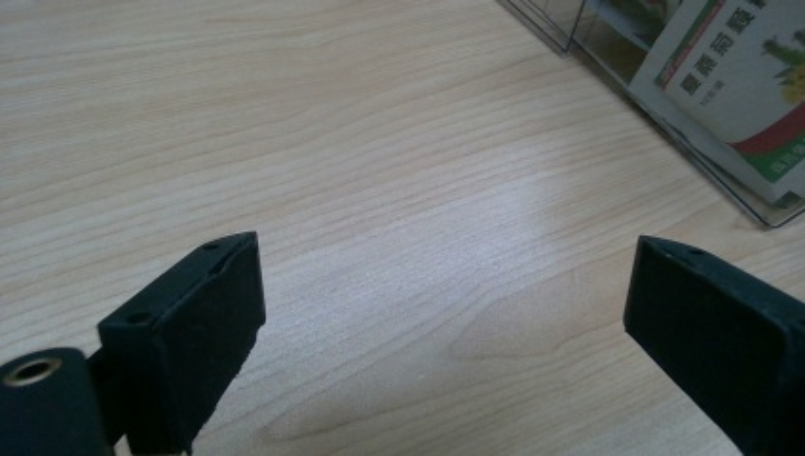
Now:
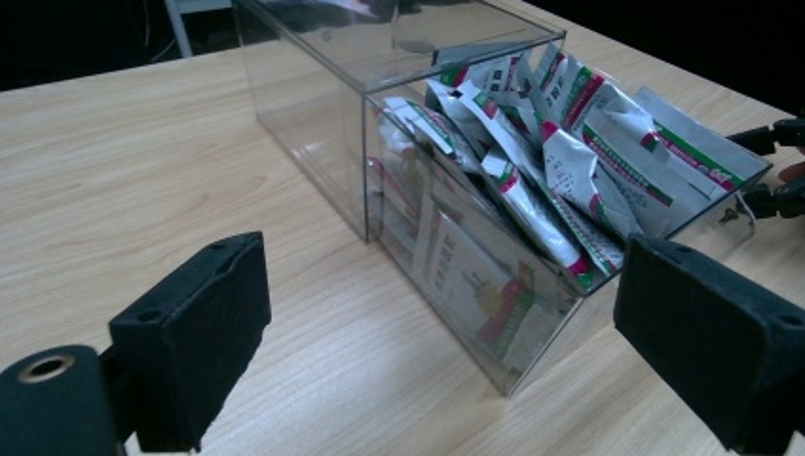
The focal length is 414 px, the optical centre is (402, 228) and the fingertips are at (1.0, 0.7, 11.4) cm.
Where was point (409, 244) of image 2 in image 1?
[642, 41]
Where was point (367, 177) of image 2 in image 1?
out of view
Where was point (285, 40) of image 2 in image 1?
out of view
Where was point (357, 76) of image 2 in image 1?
out of view
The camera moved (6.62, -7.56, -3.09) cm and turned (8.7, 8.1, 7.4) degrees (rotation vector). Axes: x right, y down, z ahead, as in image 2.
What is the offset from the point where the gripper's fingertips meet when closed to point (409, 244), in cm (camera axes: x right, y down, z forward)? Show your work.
Match in image 1: (642, 41)
Lens distortion: small
With the camera's turn undone = (642, 41) rotated by (-8.7, -8.1, -7.4) degrees = (540, 99)
Parallax in y = 99 - 244 = -145 px
Pixels from centre = 99 - 228 = -129 px
Depth = (focal length * move down - pixels from centre * move ahead) / parallax = (414 * (-7.56) - (-129) * (-3.09)) / (-145) = (-3129.84 - 398.61) / (-145) = -3528.45 / (-145) = 24.3 cm
Right of the camera = (x - centre x) * depth / focal length = (409 - 402) * 24.3 / 414 = 0.4 cm
Down from the camera = (y - centre y) * depth / focal length = (244 - 228) * 24.3 / 414 = 0.9 cm
From the fingertips = (right, down, depth) - fingertips = (0.4, 0.9, 24.3) - (1.0, 0.7, 11.4) = (-0.6, 0.2, 12.9) cm
Between the fingers? no
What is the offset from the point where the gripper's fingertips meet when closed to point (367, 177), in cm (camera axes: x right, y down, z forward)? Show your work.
Match in image 1: out of view, so can't triangulate
Depth ≈ 23.3 cm
Right of the camera = (x - centre x) * depth / focal length = (367 - 402) * 23.3 / 414 = -2.0 cm
Down from the camera = (y - centre y) * depth / focal length = (177 - 228) * 23.3 / 414 = -2.9 cm
From the fingertips = (right, down, depth) - fingertips = (-2.0, -2.9, 23.3) - (1.0, 0.7, 11.4) = (-3.0, -3.6, 11.9) cm
Between the fingers? no
